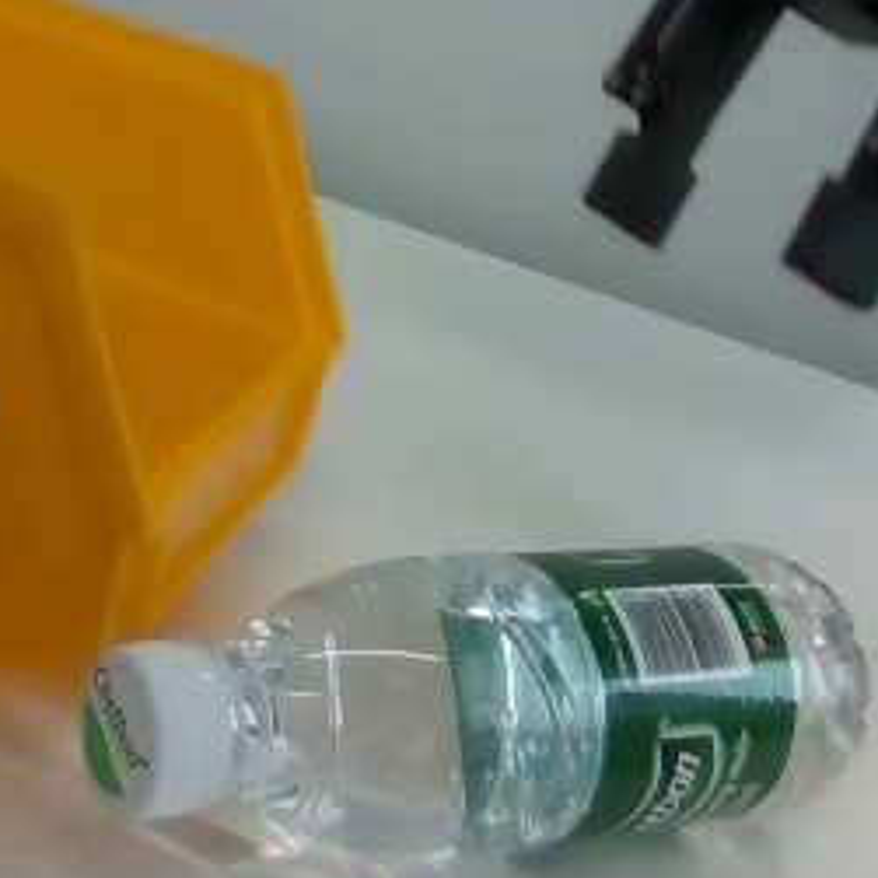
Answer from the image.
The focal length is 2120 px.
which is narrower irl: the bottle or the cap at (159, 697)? cap
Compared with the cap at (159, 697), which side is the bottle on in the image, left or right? right
